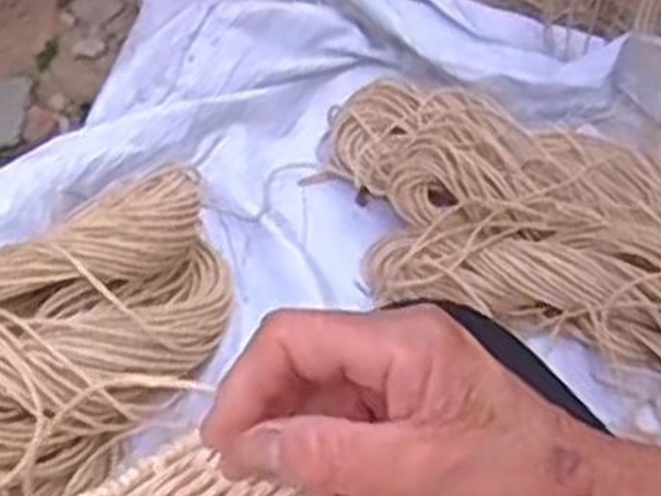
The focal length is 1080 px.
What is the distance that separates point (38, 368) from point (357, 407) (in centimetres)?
58.0

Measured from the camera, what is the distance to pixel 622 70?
1312 mm

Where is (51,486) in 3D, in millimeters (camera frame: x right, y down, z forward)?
(-222, 190, 862)

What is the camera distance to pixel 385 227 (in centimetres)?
119.3

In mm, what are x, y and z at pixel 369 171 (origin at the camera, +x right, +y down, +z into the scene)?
(43, -82, 1179)

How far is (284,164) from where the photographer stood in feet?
4.017

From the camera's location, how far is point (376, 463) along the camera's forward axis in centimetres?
31.2

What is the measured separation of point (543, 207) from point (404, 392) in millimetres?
816

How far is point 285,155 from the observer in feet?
4.046

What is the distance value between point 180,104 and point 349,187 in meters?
0.203

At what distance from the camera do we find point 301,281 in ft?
3.587

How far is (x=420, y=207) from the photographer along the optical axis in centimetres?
114.5

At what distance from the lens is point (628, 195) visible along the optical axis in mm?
1147

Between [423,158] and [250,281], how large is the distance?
21.9cm

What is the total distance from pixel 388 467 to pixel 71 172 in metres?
0.849

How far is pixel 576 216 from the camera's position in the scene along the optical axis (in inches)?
43.49

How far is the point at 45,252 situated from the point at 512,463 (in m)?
0.711

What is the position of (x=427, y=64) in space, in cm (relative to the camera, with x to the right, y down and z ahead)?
(11.7, -21.9, 131.0)
